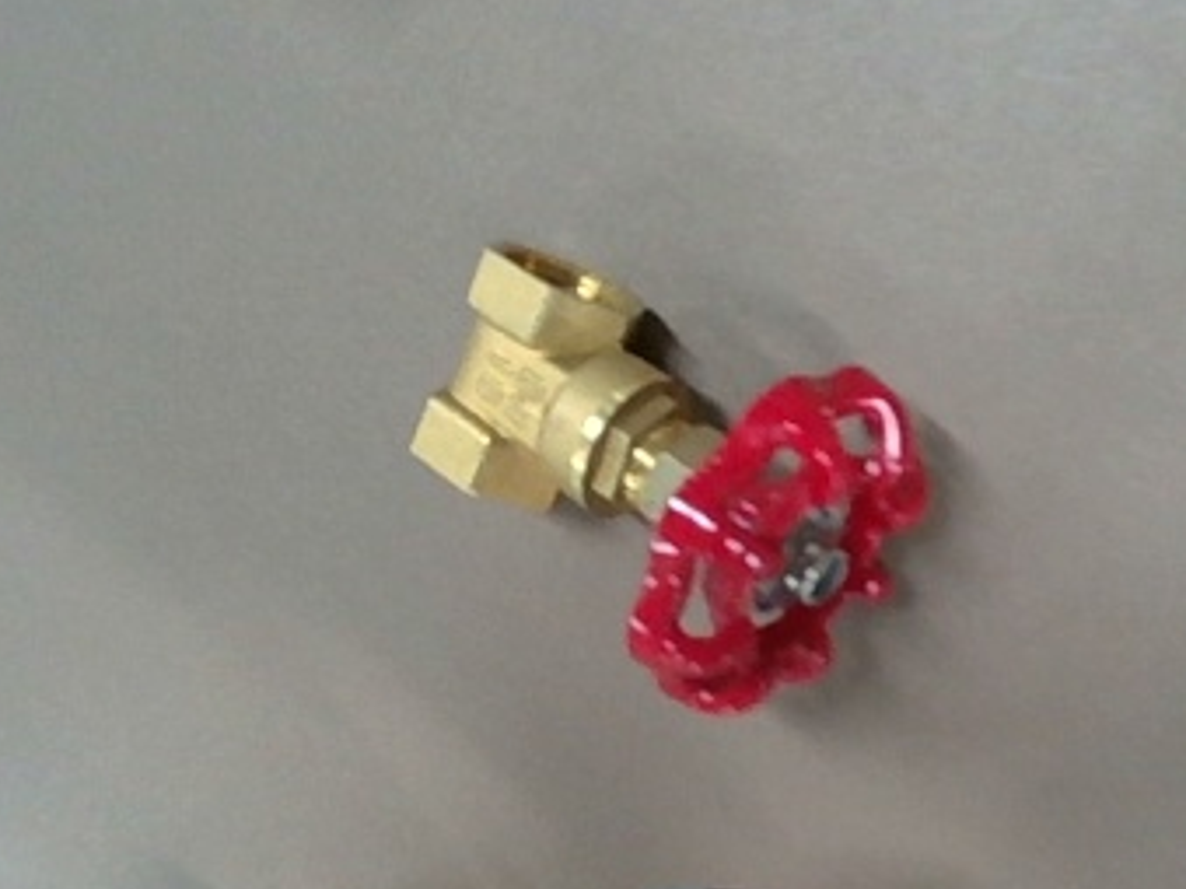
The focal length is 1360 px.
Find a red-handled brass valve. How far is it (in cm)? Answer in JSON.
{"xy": [771, 512], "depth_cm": 16.9}
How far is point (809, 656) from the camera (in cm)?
19.3
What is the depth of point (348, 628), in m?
0.242
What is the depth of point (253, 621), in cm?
24.8
